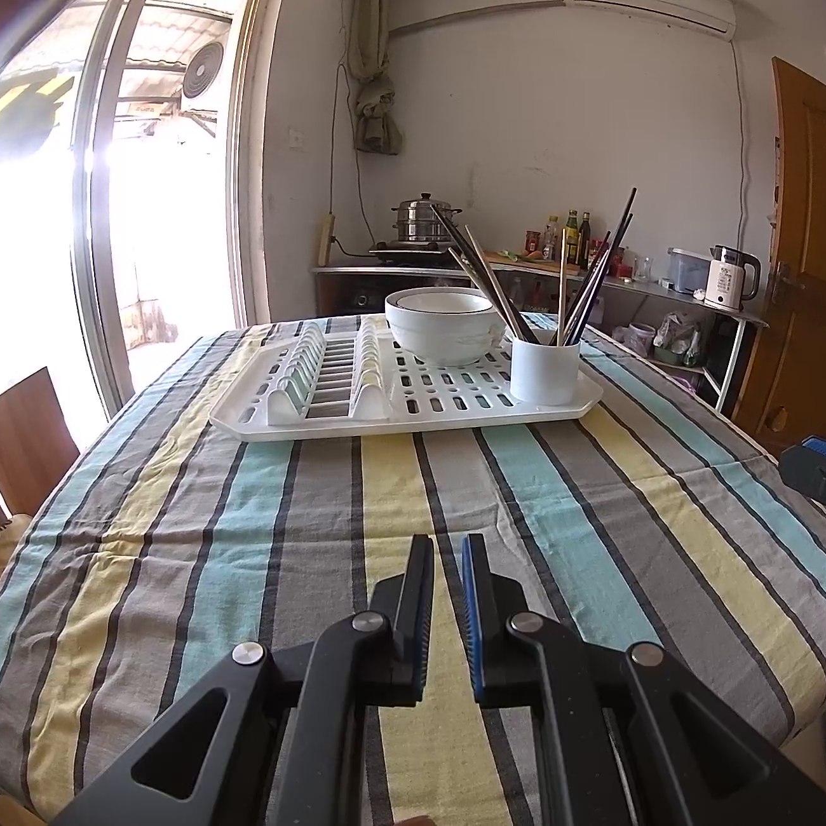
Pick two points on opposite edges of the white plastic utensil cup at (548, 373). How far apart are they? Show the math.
True size ≈ 6.5 cm
Endpoints: (510, 371), (576, 375)
Size in the image = √((576 - 510)² + (375 - 371)²) = 66 px
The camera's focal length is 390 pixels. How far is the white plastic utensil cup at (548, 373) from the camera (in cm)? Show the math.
Depth = focal length × true size / size in the image = 390 × 6.5 / 66 = 38.4 cm
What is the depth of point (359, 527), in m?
0.238
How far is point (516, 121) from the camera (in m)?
1.331
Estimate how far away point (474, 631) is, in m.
0.079
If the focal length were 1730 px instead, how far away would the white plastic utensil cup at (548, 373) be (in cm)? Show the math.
Depth = focal length × true size / size in the image = 1730 × 6.5 / 66 = 170.4 cm
